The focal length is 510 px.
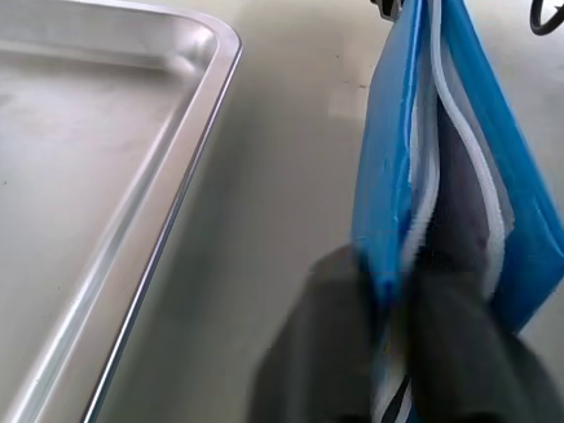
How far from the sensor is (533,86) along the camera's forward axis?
294 mm

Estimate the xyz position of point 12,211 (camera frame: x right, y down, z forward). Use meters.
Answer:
(-0.103, 0.000, 0.204)

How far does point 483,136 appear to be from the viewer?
3.47 inches

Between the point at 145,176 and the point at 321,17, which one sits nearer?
the point at 145,176

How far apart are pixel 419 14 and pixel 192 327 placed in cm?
11.0

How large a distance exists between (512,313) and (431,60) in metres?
0.053

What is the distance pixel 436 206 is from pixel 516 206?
0.019 meters

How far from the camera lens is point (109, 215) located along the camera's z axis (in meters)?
0.202

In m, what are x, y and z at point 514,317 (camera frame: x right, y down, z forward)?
(0.037, 0.017, 0.079)

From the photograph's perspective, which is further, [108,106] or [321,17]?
[321,17]

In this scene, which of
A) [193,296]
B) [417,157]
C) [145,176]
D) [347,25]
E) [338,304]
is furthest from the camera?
[347,25]

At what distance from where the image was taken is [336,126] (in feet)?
0.816

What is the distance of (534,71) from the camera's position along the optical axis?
0.308 meters

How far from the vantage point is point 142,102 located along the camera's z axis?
0.859 feet

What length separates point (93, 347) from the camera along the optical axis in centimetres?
13.3

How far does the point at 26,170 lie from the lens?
22.2 centimetres

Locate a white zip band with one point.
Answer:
[472, 146]

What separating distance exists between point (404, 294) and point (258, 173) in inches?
5.67
